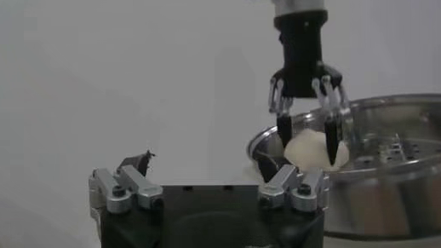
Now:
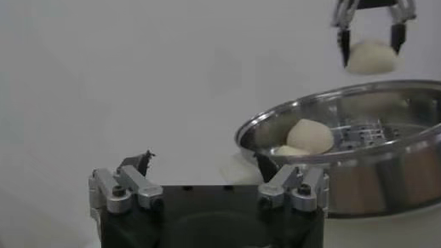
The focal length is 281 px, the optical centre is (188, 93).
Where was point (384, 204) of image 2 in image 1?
[407, 228]
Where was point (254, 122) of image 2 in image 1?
[266, 133]
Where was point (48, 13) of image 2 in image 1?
[57, 20]
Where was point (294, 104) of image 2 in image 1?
[308, 116]
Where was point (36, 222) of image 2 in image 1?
[38, 232]
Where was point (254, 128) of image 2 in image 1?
[266, 140]
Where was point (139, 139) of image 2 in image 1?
[145, 149]
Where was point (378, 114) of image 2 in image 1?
[396, 128]
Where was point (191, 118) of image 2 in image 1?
[199, 128]
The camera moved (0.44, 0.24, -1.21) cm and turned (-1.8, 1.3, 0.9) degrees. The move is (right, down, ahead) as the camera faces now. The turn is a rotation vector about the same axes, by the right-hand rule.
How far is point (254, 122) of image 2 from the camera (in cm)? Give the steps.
Match in image 1: (266, 133)
Lens distortion: small
Without the rotation = (266, 133) rotated by (1.8, -1.3, -0.9) degrees = (259, 123)
Parallax in x = 259 − 254 = 5 px, too small to triangulate
Estimated depth ≈ 49.2 cm
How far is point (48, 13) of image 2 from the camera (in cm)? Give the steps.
Match in image 1: (57, 20)
Lens distortion: small
Without the rotation = (57, 20) rotated by (1.8, -1.3, -0.9) degrees = (47, 12)
Parallax in x = 47 − 48 = -1 px, too small to triangulate
Estimated depth ≈ 64.4 cm
